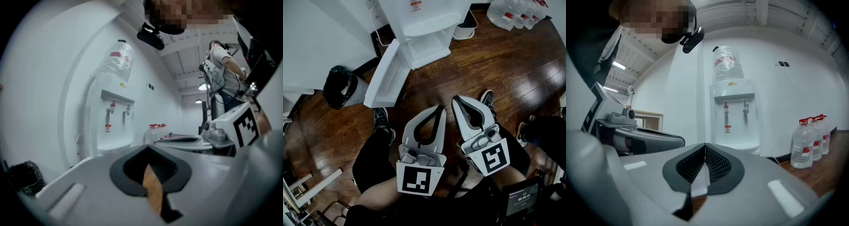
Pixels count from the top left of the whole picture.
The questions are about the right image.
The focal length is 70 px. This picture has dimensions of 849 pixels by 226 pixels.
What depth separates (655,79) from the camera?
1.395 meters

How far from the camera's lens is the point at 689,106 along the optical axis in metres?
0.672

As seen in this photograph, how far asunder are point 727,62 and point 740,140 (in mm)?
561

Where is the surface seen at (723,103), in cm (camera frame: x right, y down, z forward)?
(9.5, -5.2, 39.9)

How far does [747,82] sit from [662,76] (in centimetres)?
177.6

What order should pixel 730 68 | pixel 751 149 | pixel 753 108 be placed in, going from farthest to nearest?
pixel 730 68, pixel 753 108, pixel 751 149

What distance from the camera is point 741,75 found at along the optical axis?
0.430m

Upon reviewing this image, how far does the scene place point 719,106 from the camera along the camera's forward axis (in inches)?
15.91

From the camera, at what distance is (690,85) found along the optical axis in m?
0.716

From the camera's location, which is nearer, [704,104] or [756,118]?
[756,118]

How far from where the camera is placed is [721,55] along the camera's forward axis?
1.522 feet

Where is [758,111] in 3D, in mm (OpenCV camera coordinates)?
(278, -1, 314)

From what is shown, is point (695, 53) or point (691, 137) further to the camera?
point (695, 53)

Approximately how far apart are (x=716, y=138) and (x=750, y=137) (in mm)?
197

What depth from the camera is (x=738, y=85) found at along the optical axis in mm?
358

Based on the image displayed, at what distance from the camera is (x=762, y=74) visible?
665 mm

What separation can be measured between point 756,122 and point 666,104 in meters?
0.960
